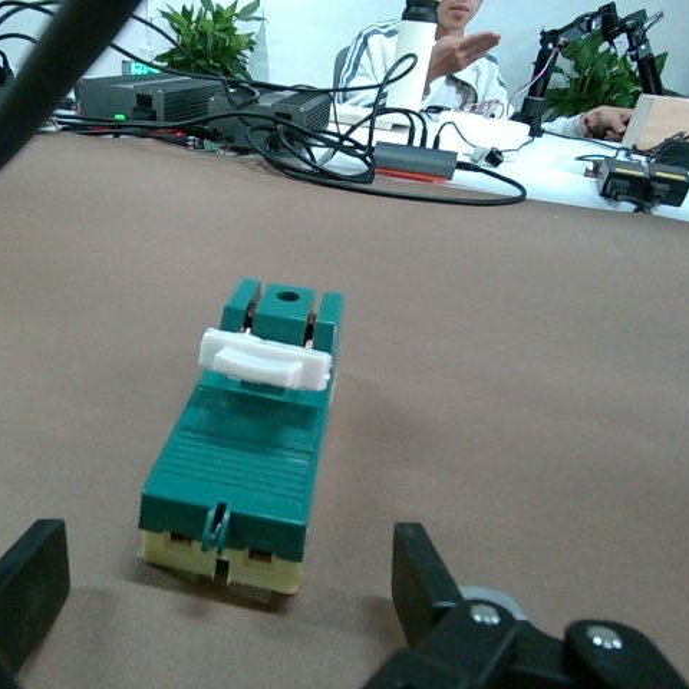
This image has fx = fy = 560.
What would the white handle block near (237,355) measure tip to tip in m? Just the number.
0.039
